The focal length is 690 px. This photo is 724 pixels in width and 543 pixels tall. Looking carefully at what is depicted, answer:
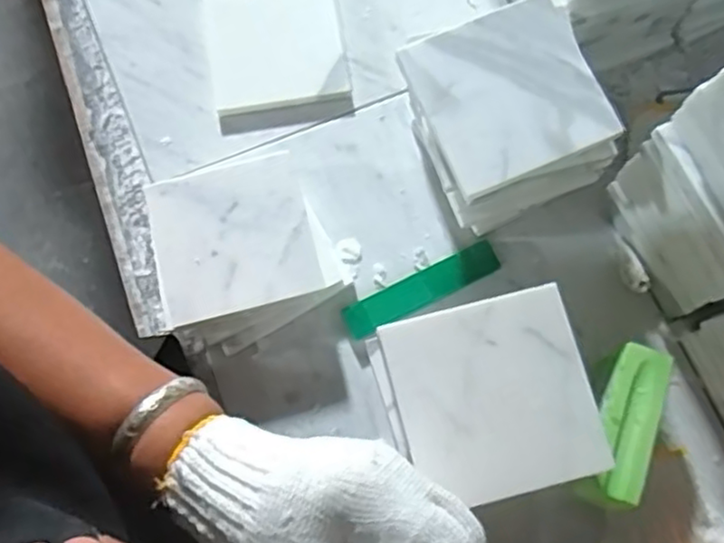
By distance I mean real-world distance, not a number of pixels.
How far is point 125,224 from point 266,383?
166 millimetres

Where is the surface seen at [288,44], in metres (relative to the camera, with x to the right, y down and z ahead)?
(-0.056, -0.173, 0.529)

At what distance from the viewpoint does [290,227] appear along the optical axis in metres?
0.467

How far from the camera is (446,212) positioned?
50.4 cm

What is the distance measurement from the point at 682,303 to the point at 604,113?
13.9 centimetres

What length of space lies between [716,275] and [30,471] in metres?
0.372

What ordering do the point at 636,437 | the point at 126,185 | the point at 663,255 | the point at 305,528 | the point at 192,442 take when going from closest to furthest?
the point at 305,528 → the point at 192,442 → the point at 636,437 → the point at 663,255 → the point at 126,185

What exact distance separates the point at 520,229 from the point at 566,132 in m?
0.116

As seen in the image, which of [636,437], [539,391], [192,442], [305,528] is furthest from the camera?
[636,437]

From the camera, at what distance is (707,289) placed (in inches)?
16.65

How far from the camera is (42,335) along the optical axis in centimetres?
31.9

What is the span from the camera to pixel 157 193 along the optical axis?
476 millimetres

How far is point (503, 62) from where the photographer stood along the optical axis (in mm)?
414

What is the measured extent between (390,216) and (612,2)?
0.678 ft

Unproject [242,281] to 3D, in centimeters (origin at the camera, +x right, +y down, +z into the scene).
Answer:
(-7.9, 0.6, 45.7)

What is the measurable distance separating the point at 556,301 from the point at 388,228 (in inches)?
6.39

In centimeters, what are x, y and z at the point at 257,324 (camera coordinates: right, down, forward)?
(-7.2, 3.6, 47.6)

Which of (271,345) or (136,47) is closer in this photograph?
(271,345)

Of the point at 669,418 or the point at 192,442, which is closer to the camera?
the point at 192,442

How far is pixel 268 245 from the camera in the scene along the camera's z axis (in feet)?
1.528

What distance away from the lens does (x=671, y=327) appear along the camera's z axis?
18.70 inches

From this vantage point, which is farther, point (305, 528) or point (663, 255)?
point (663, 255)

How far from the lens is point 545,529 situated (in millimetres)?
441
